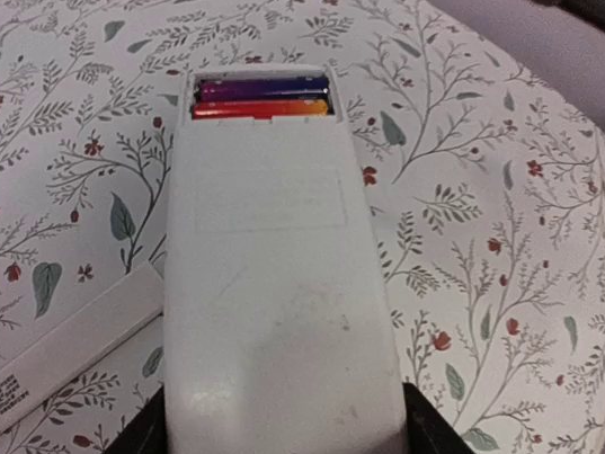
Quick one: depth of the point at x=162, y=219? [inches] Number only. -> 8.4
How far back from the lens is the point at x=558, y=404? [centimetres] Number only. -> 20.1
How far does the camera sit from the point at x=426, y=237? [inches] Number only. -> 9.3
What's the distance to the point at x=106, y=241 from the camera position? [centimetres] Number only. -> 20.1
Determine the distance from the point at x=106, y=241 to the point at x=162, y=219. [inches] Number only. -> 1.4
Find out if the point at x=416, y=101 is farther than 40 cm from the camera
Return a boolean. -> False
